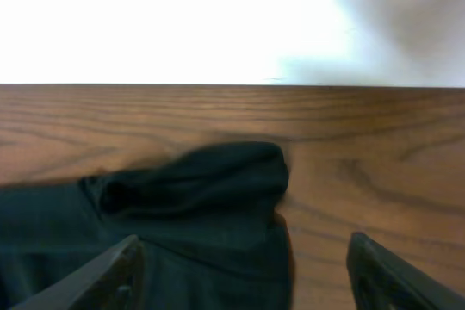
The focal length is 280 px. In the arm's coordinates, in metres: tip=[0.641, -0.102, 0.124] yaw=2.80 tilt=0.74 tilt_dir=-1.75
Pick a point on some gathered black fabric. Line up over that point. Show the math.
Gathered black fabric: at (195, 203)
Going straight down, the gripper lands at: (268, 247)
Gap right in the picture ≈ -0.060 m
Gap up in the picture ≈ 0.034 m
Picture right, in the arm's axes = (cos(yaw), sin(yaw)) = (cos(2.80), sin(2.80)) = (-0.942, 0.335)
Picture up, in the arm's axes = (-sin(yaw), cos(yaw)) = (-0.335, -0.942)
Move = gap right * picture right + gap up * picture up = -0.060 * (-0.942, 0.335) + 0.034 * (-0.335, -0.942) = (0.045, -0.052) m
New position = tip + move = (0.641, -0.102) + (0.045, -0.052) = (0.686, -0.154) m
Distance to move = sqrt(0.045^2 + (-0.052)^2) = 0.069 m
Lined up before moving (within 0.02 m)? 0.069 >= 0.02, so no
